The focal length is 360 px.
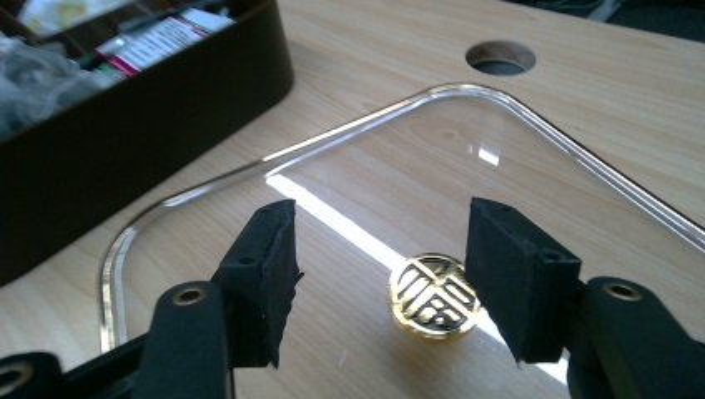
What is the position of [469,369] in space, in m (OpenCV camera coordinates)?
(0.045, 0.065, 0.138)

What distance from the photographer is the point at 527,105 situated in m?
0.23

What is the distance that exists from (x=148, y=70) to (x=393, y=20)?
0.22 meters

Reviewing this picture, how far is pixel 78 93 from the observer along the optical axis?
183 mm

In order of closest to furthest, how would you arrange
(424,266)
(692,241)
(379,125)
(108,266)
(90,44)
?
(424,266) < (692,241) < (108,266) < (379,125) < (90,44)

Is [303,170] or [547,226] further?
[303,170]

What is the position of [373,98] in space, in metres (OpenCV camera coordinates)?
(0.015, -0.069, 0.250)

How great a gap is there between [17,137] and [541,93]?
0.930 feet

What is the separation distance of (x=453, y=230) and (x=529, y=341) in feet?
0.34

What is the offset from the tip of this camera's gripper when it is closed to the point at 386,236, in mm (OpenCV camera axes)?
(8, 12, 66)

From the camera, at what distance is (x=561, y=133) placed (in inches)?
8.28

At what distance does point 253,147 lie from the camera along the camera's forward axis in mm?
230

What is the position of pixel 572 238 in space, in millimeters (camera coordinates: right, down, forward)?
(103, 18, 168)

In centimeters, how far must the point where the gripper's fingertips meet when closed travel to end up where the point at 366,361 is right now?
6.6

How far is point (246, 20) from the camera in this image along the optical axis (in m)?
0.21

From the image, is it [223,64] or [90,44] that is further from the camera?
[90,44]

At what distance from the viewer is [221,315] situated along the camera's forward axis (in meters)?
0.06

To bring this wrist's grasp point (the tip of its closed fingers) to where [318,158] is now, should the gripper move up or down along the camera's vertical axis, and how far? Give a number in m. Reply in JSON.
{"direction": "up", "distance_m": 0.031}

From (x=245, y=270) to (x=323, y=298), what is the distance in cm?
9.8

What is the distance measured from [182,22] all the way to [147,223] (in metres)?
0.13

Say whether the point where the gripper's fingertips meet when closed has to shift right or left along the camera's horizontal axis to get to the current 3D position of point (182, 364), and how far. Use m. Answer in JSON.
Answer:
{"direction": "left", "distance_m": 0.033}

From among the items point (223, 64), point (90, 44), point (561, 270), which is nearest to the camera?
point (561, 270)

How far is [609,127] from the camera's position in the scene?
21.1 centimetres

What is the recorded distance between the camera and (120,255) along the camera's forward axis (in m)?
0.19

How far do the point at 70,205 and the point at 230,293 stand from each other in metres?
0.17

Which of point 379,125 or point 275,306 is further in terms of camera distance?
point 379,125

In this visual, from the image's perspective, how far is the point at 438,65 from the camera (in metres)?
0.27
